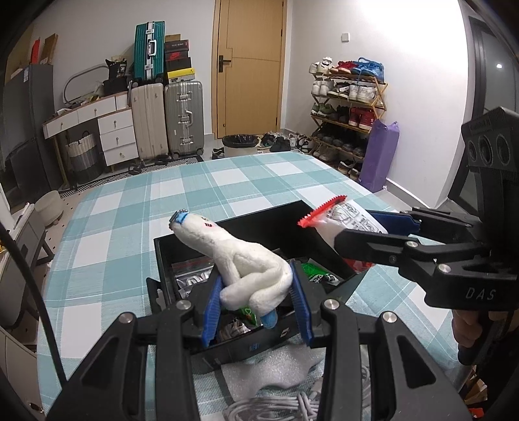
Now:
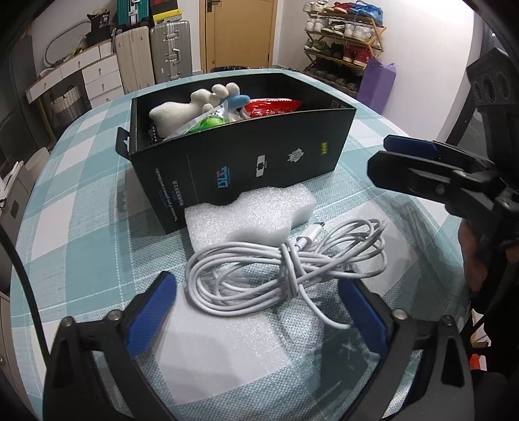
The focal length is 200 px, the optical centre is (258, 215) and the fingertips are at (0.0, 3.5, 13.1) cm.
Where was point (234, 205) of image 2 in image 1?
[262, 363]
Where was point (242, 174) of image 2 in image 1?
[269, 339]
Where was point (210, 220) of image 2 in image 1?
[244, 376]
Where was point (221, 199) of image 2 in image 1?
[249, 354]
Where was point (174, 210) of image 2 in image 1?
[211, 365]
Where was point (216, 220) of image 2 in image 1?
[248, 377]
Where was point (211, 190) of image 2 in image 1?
[243, 352]
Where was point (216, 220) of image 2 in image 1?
[248, 375]
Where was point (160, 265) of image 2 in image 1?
[201, 398]
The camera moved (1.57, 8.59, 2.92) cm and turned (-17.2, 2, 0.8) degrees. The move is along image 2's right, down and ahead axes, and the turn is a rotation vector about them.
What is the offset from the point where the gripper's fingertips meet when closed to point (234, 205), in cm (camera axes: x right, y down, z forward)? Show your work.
Same point in image 1: (262, 363)
Lens distortion: too large to triangulate
Depth ~ 13.3 cm
Right of the camera = (x - centre x) * depth / focal length = (234 - 258) * 13.3 / 200 = -1.6 cm
Down from the camera = (y - centre y) * depth / focal length = (205 - 215) * 13.3 / 200 = -0.7 cm
From the fingertips = (right, down, depth) - fingertips = (-1.6, -0.7, 13.3) - (0.0, 3.5, 13.1) = (-1.6, -4.2, 0.2) cm
If I closed now, would that point be between the fingertips? no
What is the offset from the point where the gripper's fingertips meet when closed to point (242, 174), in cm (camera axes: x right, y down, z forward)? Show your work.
Same point in image 1: (269, 339)
Lens distortion: too large to triangulate
Depth ~ 13.6 cm
Right of the camera = (x - centre x) * depth / focal length = (242 - 258) * 13.6 / 200 = -1.1 cm
Down from the camera = (y - centre y) * depth / focal length = (174 - 215) * 13.6 / 200 = -2.8 cm
From the fingertips = (right, down, depth) - fingertips = (-1.1, -2.8, 13.6) - (0.0, 3.5, 13.1) = (-1.1, -6.3, 0.5) cm
If I closed now, would that point be between the fingertips? no
